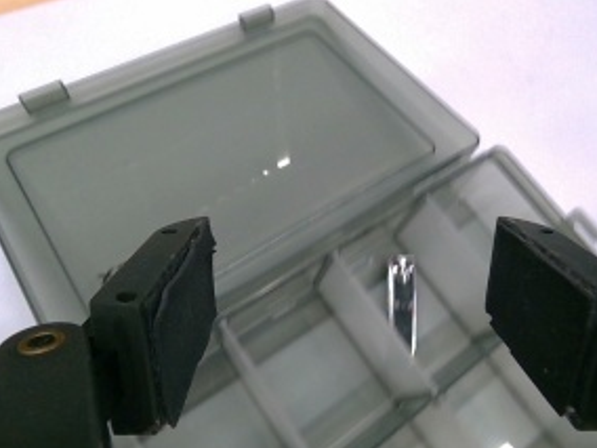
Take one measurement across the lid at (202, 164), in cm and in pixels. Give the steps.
Physical span ≈ 22.5 cm
Edge pixels: (1, 237), (418, 86)
Span in pixels = √((418 - 1)² + (237 - 86)²) = 443 px
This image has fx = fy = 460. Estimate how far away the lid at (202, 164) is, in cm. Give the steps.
Distance from the camera = focal length · physical span / span in pixels = 460 · 22.5 / 443 = 23.4 cm
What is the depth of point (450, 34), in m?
0.288
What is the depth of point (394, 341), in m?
0.171
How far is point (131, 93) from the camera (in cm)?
23.0
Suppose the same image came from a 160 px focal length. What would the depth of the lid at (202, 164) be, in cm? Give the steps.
Distance from the camera = focal length · physical span / span in pixels = 160 · 22.5 / 443 = 8.1 cm
